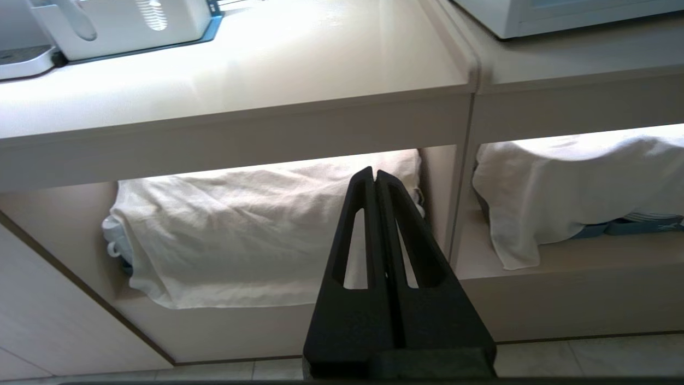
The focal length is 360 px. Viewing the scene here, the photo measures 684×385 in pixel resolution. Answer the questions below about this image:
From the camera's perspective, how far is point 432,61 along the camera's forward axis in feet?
1.751

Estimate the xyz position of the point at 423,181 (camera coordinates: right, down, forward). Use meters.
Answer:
(0.197, -0.026, 0.868)

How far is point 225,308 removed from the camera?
2.854 feet

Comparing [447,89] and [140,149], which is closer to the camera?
[447,89]

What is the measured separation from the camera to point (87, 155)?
545 mm

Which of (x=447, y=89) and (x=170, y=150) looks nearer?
(x=447, y=89)

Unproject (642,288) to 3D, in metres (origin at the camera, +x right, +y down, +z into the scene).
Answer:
(0.728, 0.233, 0.851)

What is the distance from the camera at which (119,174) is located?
1.885 feet

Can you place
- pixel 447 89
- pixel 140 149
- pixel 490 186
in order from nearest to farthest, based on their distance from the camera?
pixel 447 89 → pixel 140 149 → pixel 490 186

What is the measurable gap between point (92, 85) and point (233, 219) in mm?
371

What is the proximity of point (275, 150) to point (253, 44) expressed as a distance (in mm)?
267

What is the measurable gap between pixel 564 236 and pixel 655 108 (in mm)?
403

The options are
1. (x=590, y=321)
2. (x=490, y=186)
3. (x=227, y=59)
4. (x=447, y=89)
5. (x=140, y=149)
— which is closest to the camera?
(x=447, y=89)

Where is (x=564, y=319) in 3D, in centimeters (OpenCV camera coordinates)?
(60.8, 34.8, 96.4)

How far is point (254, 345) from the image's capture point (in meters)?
1.035

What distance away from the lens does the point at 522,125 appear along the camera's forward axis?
1.704 feet

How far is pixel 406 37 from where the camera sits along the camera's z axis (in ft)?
2.010

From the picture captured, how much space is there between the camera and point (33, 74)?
69.6 cm

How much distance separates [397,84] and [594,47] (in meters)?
0.292

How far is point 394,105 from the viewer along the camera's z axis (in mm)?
496

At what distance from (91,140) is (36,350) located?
36.48 inches

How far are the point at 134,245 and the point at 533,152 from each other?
3.071ft

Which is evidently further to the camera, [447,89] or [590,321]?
[590,321]
